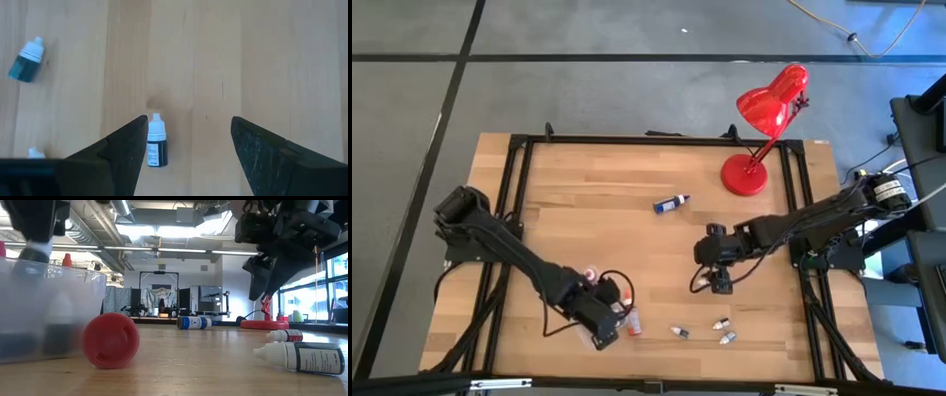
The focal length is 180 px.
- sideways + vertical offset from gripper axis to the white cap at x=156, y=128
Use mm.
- 26 mm to the left and 28 mm down.
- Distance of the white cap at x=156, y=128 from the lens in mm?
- 163 mm.
